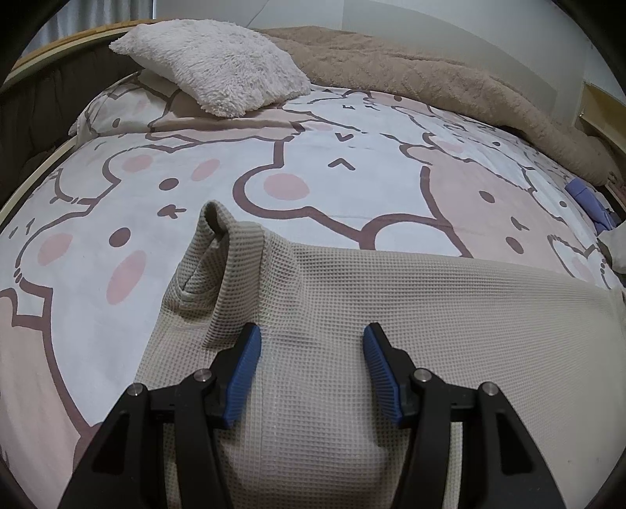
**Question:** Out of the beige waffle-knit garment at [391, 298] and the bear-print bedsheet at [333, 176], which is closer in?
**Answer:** Looking at the beige waffle-knit garment at [391, 298] and the bear-print bedsheet at [333, 176], the camera sits closer to the beige waffle-knit garment.

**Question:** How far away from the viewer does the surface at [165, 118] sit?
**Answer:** Along the camera's viewing axis, the surface at [165, 118] is 301 millimetres out.

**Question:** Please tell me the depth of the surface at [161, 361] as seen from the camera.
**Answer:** The distance from the camera to the surface at [161, 361] is 94 millimetres.

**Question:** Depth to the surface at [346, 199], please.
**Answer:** In camera coordinates, the surface at [346, 199] has a depth of 198 millimetres.

